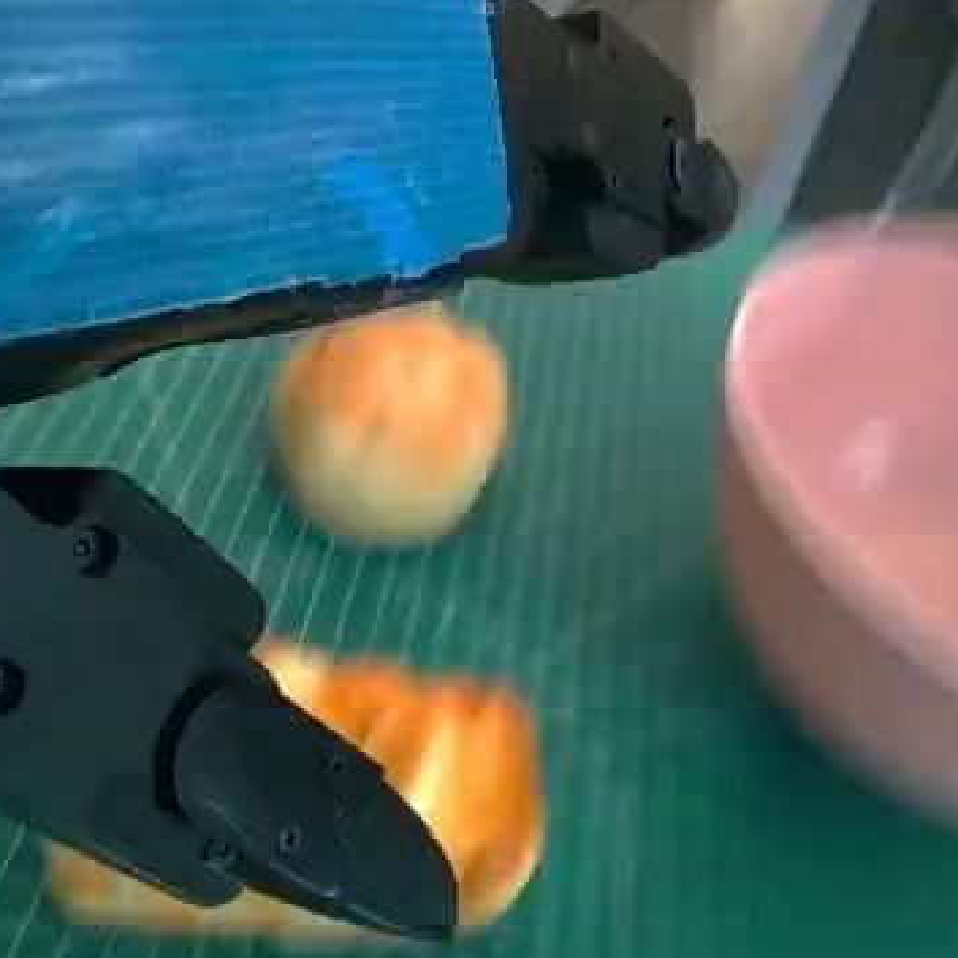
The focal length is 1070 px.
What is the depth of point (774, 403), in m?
0.330
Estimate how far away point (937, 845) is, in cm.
29.0
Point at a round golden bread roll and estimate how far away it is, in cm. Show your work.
Location: (386, 405)
Opposite edges: (276, 444), (509, 411)
Apparent size = sqrt((509 - 276)**2 + (444 - 411)**2) = 235 px
Real size ~ 7.1 cm
Distance = focal length * real size / apparent size = 1070 * 7.1 / 235 = 32.3 cm
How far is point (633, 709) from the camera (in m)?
0.303
